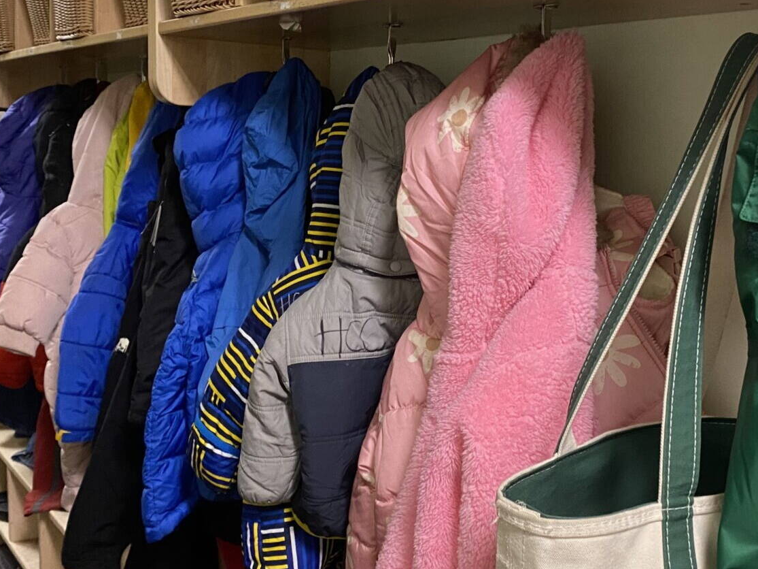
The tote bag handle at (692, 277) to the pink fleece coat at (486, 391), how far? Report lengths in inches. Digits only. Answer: 9.2
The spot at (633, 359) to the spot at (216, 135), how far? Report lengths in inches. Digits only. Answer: 27.2
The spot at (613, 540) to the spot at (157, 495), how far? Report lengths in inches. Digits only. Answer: 35.1
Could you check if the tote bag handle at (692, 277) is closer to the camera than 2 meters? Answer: yes
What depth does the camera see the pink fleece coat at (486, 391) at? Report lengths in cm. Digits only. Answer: 126.5
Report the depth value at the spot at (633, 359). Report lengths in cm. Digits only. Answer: 130.3
